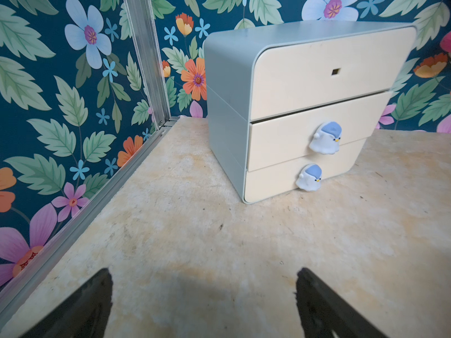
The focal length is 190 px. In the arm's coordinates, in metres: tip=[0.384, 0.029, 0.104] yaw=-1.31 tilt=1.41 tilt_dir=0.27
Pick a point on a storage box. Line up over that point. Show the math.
Storage box: pixel (293, 76)
Where the gripper would land: (215, 337)
Offset right in the picture ≈ 0.076 m
Offset up in the picture ≈ 0.125 m
Picture right, in the arm's axes = (cos(yaw), sin(yaw)) = (cos(-1.31), sin(-1.31)) = (0.258, -0.966)
Picture up, in the arm's axes = (-sin(yaw), cos(yaw)) = (0.966, 0.258)
Move = offset right · picture right + offset up · picture up = 0.076 · (0.258, -0.966) + 0.125 · (0.966, 0.258) = (0.140, -0.041) m
Goal = tip + move = (0.384, 0.029) + (0.140, -0.041) = (0.524, -0.012) m
Length of the move = √(0.140² + (-0.041)²) = 0.146 m
Lined up to begin with (within 0.02 m)? 0.146 ≥ 0.02, so no
